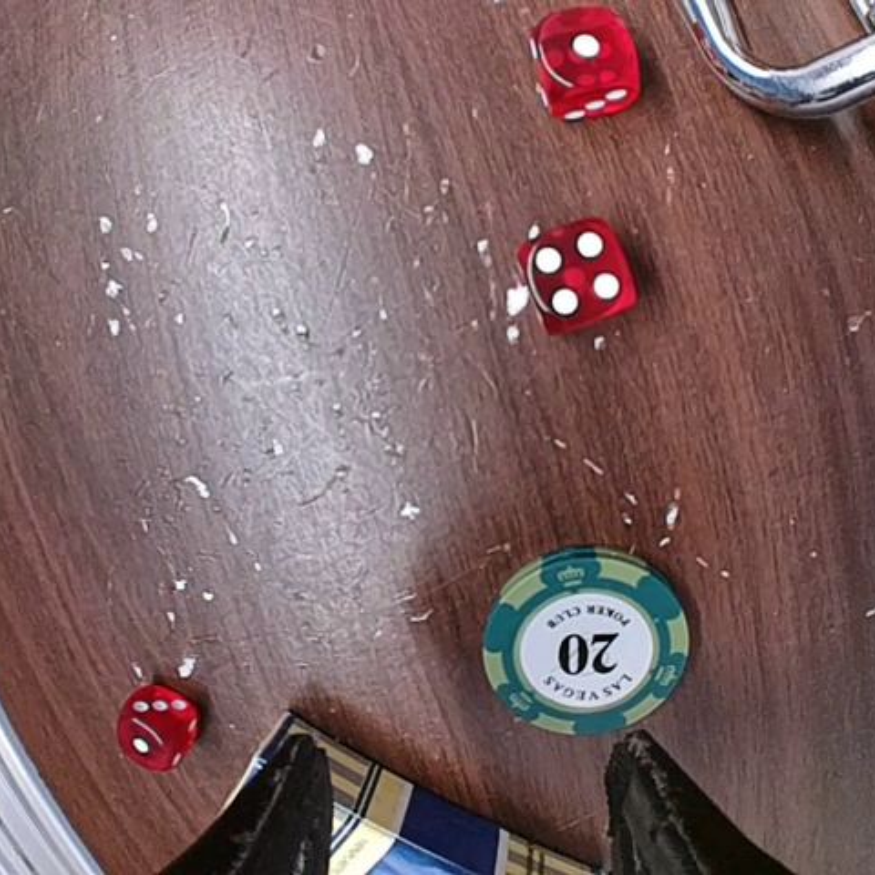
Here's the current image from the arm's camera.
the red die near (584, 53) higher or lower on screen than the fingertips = Higher.
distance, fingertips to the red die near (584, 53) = 11.7 cm.
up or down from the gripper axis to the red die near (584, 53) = Up.
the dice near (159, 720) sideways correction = 7.2 cm left.
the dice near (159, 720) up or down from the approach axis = Down.
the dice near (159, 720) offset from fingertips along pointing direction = 2.3 cm.
